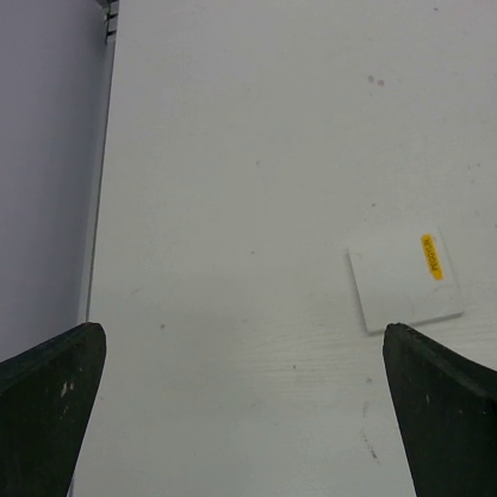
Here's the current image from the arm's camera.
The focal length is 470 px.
To center on the square at 405,275, the arm must translate right.
Projected onto the approach axis, the distance from the fingertips to the square at 405,275 comes to 0.155 m.
